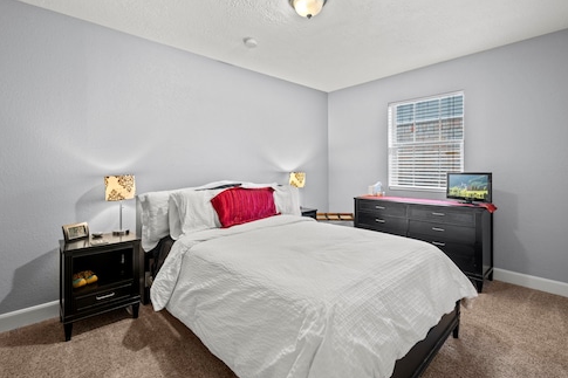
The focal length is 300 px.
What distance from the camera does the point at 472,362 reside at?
6.67ft

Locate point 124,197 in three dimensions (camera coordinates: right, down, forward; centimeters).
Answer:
(-140, 6, 258)

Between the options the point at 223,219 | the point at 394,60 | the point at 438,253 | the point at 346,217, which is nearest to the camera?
the point at 438,253

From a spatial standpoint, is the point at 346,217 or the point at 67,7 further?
the point at 346,217

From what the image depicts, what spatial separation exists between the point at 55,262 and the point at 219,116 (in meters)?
2.18

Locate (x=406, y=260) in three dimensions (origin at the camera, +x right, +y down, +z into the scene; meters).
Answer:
(0.77, 0.44, 1.91)

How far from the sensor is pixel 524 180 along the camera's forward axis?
3208mm

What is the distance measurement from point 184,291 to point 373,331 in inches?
51.5

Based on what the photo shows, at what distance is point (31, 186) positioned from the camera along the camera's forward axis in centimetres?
239

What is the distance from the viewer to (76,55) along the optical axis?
254 cm

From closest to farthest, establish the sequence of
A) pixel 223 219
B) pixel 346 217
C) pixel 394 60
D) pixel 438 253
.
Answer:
pixel 438 253 → pixel 223 219 → pixel 394 60 → pixel 346 217

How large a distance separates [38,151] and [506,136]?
460 cm

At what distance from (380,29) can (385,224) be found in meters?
2.26

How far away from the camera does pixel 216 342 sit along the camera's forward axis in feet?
5.71

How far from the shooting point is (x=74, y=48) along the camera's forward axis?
2.52 m

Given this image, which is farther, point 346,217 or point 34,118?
point 346,217

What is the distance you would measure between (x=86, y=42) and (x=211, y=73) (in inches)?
50.3

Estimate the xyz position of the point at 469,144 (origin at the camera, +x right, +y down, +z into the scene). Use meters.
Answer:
(2.23, -0.55, 3.60)

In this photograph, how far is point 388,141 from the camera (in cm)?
435

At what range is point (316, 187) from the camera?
16.4 ft

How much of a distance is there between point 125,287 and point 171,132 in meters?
1.60

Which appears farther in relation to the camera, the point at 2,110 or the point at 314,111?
the point at 314,111

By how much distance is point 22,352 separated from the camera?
2.08 metres
